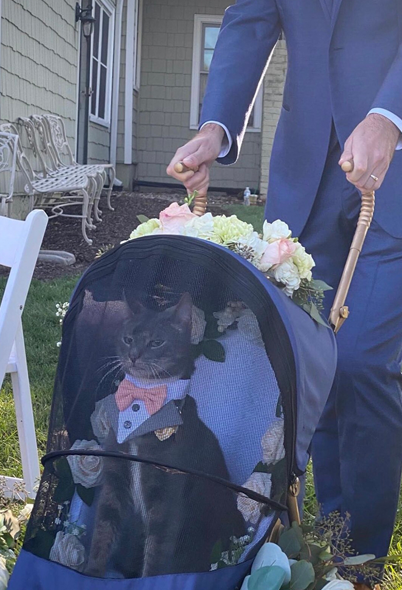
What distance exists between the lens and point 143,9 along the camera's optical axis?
1397cm

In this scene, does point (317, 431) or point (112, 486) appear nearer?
point (112, 486)

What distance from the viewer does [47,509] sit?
1.39 m

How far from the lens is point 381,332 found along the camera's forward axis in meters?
1.84

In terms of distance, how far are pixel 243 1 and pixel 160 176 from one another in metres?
12.5

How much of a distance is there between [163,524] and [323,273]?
3.22ft

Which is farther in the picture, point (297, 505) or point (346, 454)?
point (346, 454)

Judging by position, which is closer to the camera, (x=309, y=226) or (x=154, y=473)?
(x=154, y=473)

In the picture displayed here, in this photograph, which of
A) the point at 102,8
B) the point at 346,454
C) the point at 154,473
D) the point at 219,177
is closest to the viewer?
the point at 154,473

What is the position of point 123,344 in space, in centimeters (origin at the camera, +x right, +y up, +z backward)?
(-15, -9, -137)

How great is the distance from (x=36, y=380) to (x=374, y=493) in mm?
2045

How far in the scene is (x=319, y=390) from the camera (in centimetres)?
144

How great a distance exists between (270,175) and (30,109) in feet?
20.6

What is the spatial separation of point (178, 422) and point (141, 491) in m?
0.14

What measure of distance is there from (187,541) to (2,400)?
223cm

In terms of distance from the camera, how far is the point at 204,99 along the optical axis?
6.47 ft

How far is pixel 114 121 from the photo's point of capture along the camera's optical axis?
13.1 m

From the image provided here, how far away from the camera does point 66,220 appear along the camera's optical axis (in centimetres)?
851

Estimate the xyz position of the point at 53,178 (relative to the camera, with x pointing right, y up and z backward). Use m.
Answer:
(-1.53, 1.21, -7.54)

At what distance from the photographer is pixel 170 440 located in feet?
4.29

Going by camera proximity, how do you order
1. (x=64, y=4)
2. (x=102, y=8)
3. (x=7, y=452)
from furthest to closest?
(x=102, y=8) > (x=64, y=4) > (x=7, y=452)

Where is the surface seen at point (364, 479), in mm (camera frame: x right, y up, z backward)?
(433, -487, -1913)

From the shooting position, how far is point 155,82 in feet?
47.3
